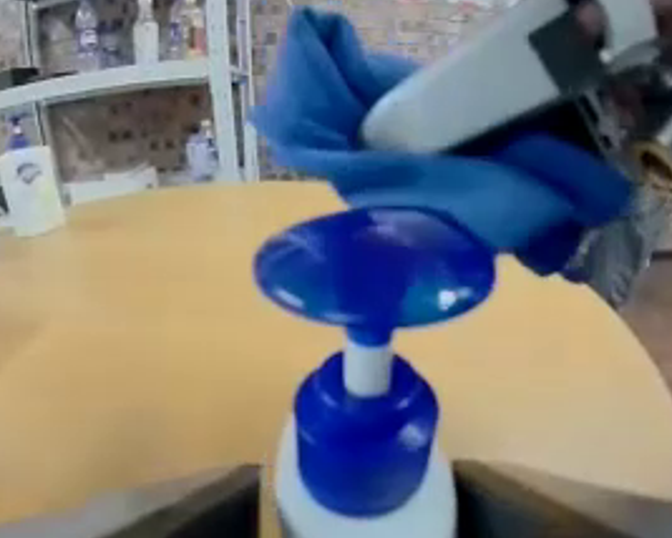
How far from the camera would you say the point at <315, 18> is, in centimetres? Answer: 11.2 cm.
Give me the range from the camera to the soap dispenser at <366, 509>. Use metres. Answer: 0.076 m.
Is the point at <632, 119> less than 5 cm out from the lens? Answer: No.
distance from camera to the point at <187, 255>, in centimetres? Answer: 45.7 cm.
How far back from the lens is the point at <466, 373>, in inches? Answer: 10.4 in.
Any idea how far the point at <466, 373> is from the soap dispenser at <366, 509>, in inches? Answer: 8.2 in.
